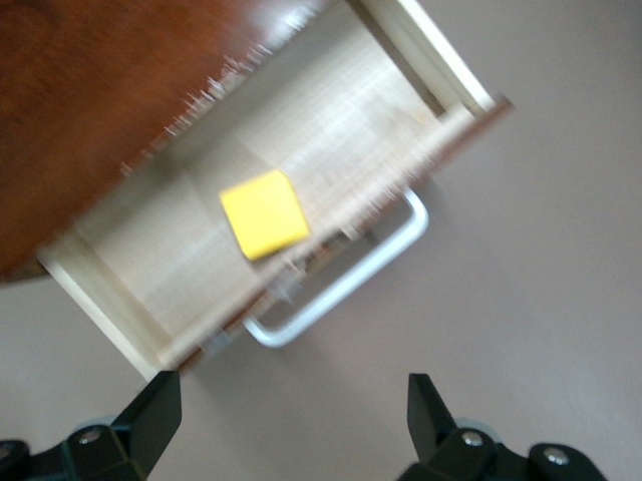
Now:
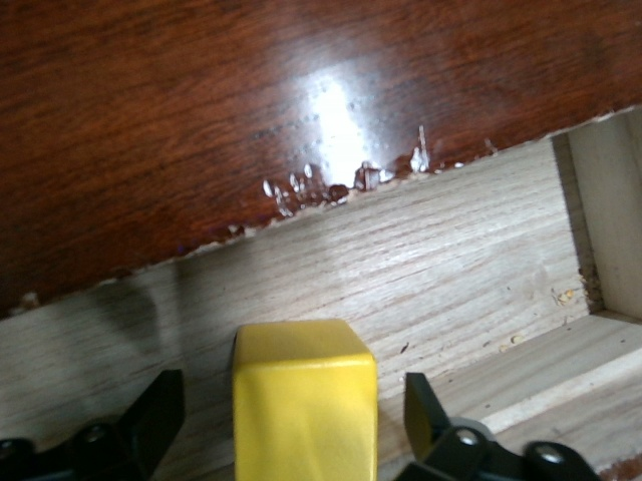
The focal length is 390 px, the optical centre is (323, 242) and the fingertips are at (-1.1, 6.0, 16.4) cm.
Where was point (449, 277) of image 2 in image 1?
[339, 133]
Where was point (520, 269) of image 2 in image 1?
[381, 113]
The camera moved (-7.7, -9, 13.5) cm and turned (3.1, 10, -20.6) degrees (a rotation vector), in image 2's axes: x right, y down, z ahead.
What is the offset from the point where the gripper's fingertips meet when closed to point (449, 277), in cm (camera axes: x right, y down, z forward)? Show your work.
Same point in image 1: (339, 133)
Lens distortion: small
Without the rotation = (339, 133) rotated by (-3.1, -10, 20.6) degrees = (306, 155)
Shift in x = 306 − 449 = -143 px
Pixels from centre = 306 − 323 = -17 px
Depth = (focal length × move right − pixels from centre × move ahead) ÷ shift = (390 × (-7.7) − (-17) × 13.5) ÷ (-143) = (-3003 − (-229.5)) ÷ (-143) = -2773.5 ÷ (-143) = 19.4 cm
Right of the camera = (x − centre x) × depth ÷ focal length = (449 − 323) × 19.4 ÷ 390 = 6.3 cm
Down from the camera = (y − centre y) × depth ÷ focal length = (277 − 242) × 19.4 ÷ 390 = 1.7 cm
From the fingertips = (right, down, depth) − fingertips = (6.3, 1.7, 19.4) − (-1.1, 6.0, 16.4) = (7.4, -4.3, 3.0) cm
Is that point where the fingertips would close? no
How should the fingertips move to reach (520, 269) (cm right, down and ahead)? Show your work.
Same point in image 1: (381, 113)
Lens distortion: small
Without the rotation = (381, 113) rotated by (-3.1, -10, 20.6) degrees = (350, 154)
Shift in x = 350 − 520 = -170 px
Pixels from centre = 350 − 323 = 27 px
Depth = (focal length × move right − pixels from centre × move ahead) ÷ shift = (390 × (-7.7) − 27 × 13.5) ÷ (-170) = (-3003 − 364.5) ÷ (-170) = -3367.5 ÷ (-170) = 19.8 cm
Right of the camera = (x − centre x) × depth ÷ focal length = (520 − 323) × 19.8 ÷ 390 = 10.0 cm
Down from the camera = (y − centre y) × depth ÷ focal length = (269 − 242) × 19.8 ÷ 390 = 1.4 cm
From the fingertips = (right, down, depth) − fingertips = (10.0, 1.4, 19.8) − (-1.1, 6.0, 16.4) = (11.1, -4.6, 3.4) cm
Is that point where the fingertips would close? no
